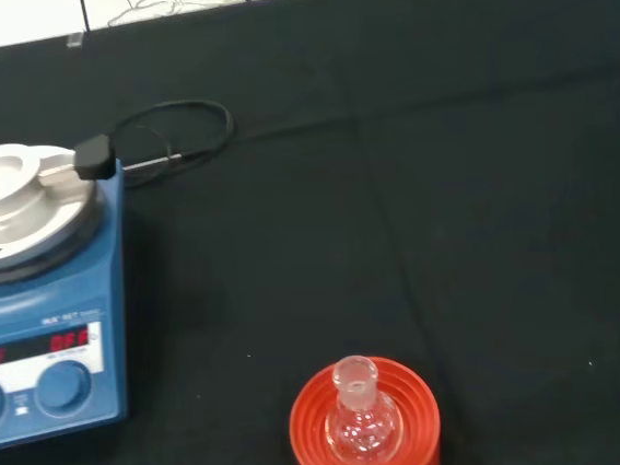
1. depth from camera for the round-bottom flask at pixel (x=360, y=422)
41.1 cm
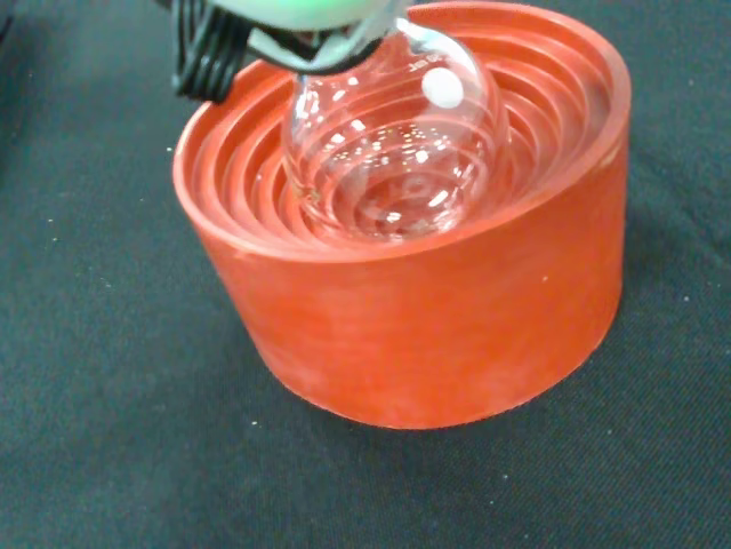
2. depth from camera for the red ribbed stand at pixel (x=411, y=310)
12.2 cm
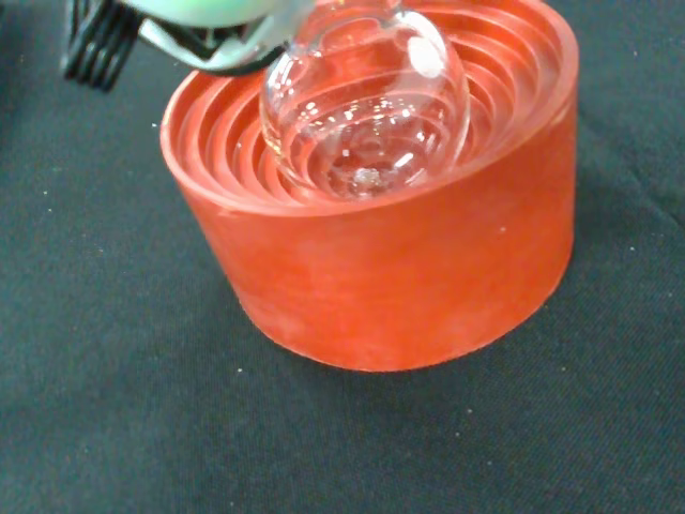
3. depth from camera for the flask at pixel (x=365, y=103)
14.8 cm
